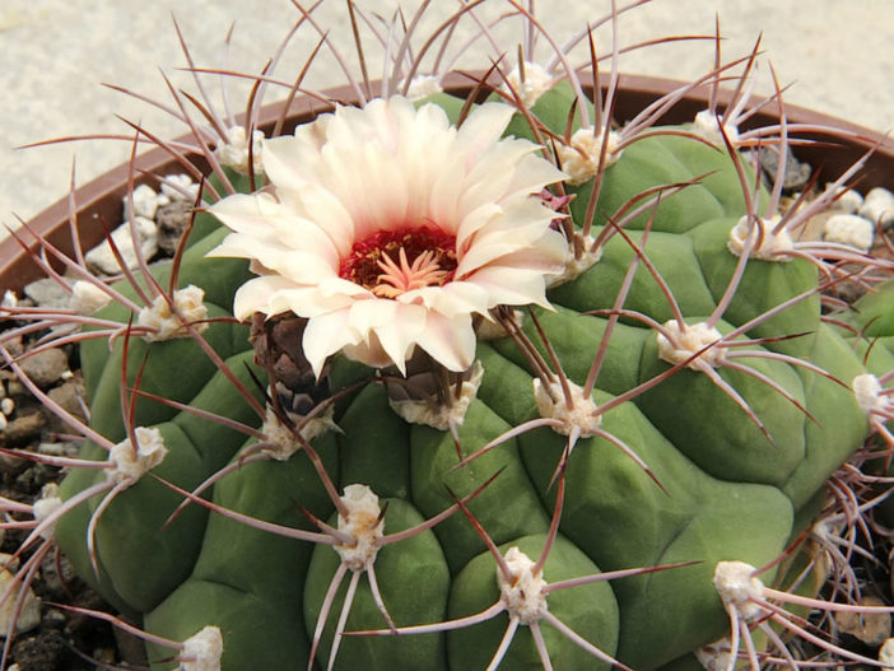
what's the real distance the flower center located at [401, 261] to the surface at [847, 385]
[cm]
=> About 9.0 cm apart.
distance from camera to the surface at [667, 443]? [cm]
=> Approximately 21.7 cm.
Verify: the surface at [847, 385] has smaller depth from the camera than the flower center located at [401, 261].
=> Nope
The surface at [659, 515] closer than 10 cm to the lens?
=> Nope
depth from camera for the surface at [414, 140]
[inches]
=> About 8.0 in from the camera.
